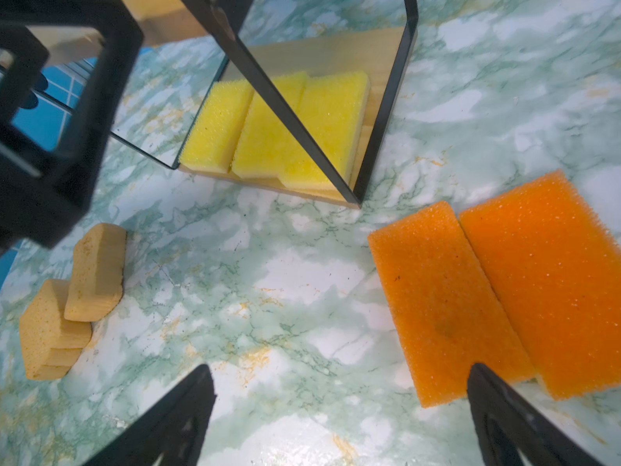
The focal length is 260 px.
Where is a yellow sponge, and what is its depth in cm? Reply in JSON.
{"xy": [213, 137], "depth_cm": 31.5}
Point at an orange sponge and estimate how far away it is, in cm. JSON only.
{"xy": [455, 331], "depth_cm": 16.7}
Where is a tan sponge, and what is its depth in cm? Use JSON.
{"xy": [54, 337], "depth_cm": 31.4}
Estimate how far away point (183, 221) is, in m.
0.34
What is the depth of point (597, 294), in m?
0.15
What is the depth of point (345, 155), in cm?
23.7
